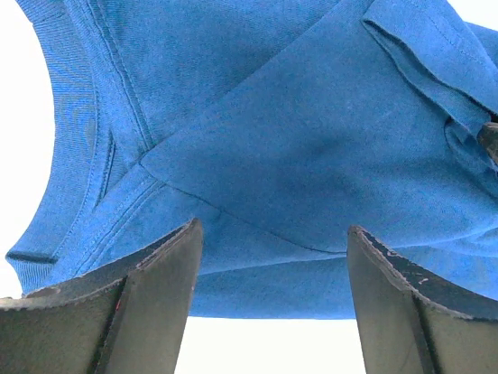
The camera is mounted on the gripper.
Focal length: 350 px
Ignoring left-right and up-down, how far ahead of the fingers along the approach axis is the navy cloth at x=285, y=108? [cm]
6.0
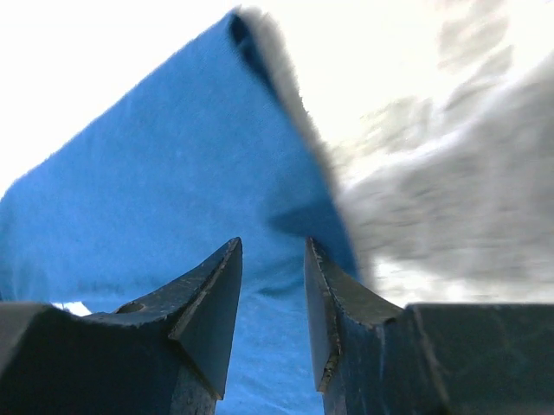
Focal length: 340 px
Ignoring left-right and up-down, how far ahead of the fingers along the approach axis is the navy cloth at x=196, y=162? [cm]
4.6
